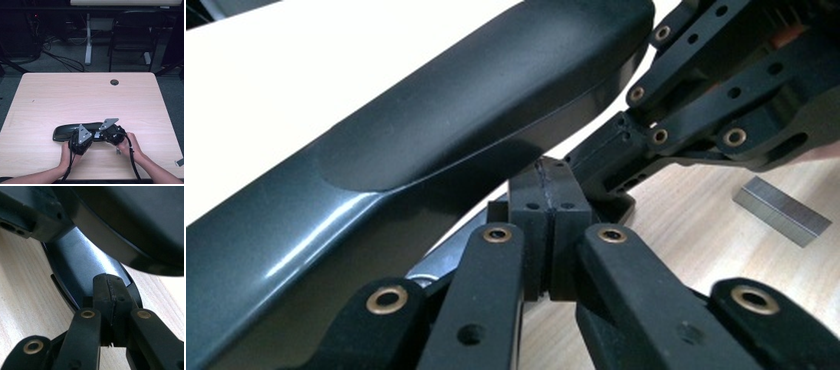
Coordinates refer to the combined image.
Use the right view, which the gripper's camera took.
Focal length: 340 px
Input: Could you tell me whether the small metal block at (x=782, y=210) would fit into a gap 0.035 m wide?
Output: yes
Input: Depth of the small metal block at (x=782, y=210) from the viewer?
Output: Its depth is about 14.6 cm.
